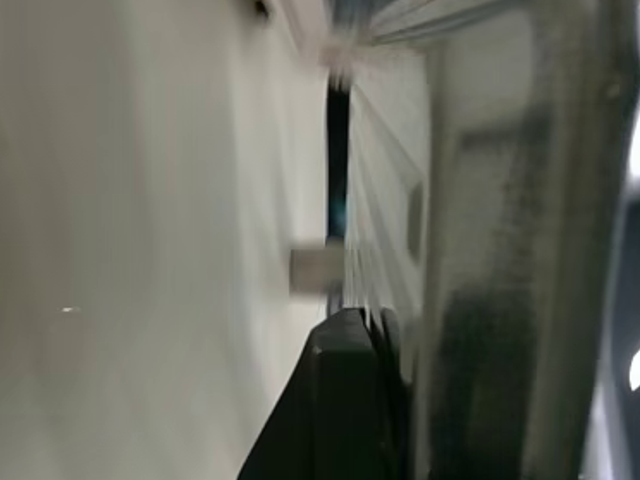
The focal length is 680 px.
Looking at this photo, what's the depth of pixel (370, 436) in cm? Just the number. 6.3
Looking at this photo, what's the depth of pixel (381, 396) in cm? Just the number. 6.7
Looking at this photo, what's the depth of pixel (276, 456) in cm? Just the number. 6.4
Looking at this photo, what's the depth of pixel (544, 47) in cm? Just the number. 5.1
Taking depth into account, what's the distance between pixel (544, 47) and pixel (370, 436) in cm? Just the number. 3.7
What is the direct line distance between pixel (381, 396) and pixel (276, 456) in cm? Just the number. 1.2
